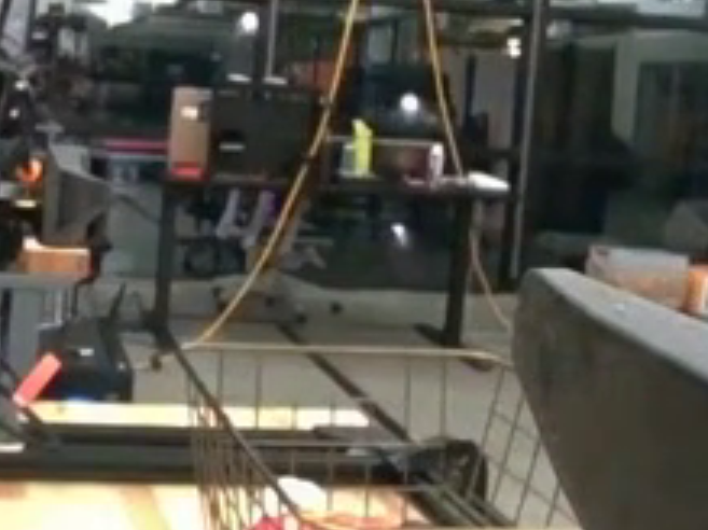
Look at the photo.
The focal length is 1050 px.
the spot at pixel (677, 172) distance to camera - 5.37 m
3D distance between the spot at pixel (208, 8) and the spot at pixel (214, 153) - 0.84 m
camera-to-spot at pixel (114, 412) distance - 0.89 m
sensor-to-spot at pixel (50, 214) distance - 0.59 m
